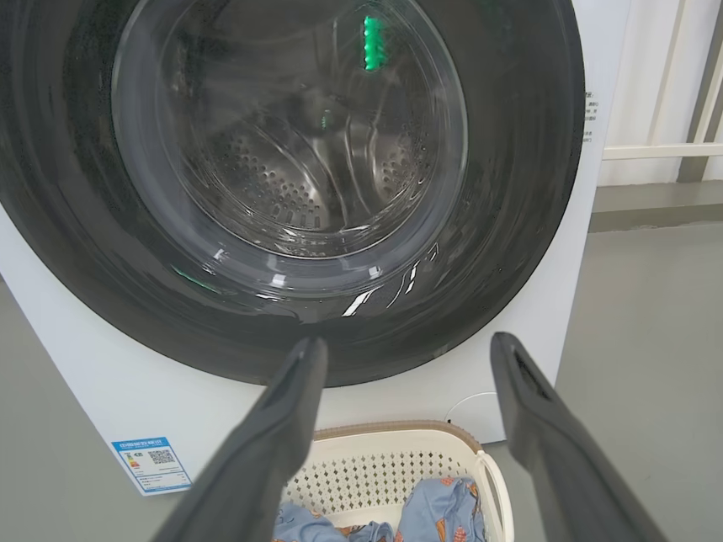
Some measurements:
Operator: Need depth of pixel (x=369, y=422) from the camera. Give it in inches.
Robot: approx. 19.4 inches
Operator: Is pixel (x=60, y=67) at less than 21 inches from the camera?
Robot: yep
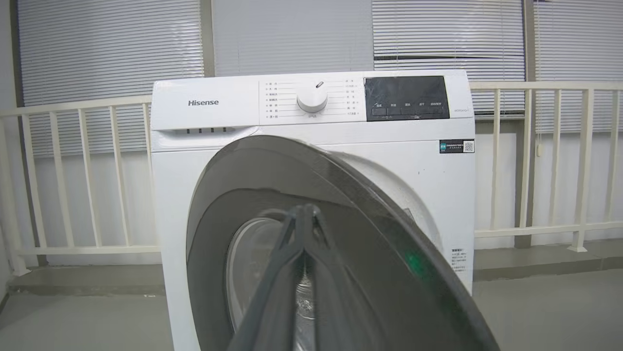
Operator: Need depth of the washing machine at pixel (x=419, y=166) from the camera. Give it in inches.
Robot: approx. 17.3 inches
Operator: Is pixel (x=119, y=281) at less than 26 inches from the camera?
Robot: nope
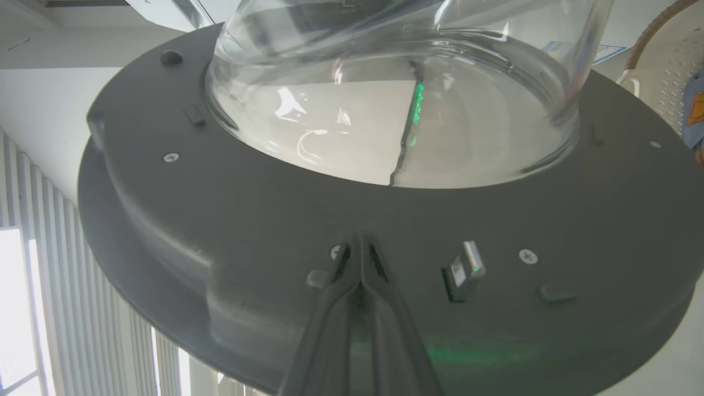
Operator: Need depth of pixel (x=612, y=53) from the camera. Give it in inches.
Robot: approx. 17.2 inches
